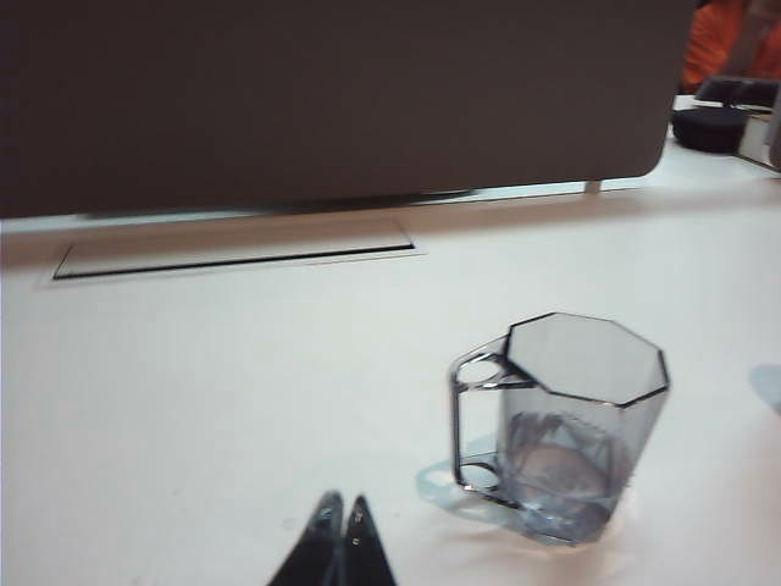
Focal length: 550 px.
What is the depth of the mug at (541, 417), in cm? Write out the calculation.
True span: about 11.3 cm
Edges: (502, 503), (589, 317)
Span in the image = sqrt((589 - 502)^2 + (503 - 317)^2) = 205 px
Depth = focal length * true span / span in the image = 550 * 11.3 / 205 = 30.3 cm
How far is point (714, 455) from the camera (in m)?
0.362
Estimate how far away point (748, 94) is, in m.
1.356
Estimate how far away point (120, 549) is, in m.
0.292
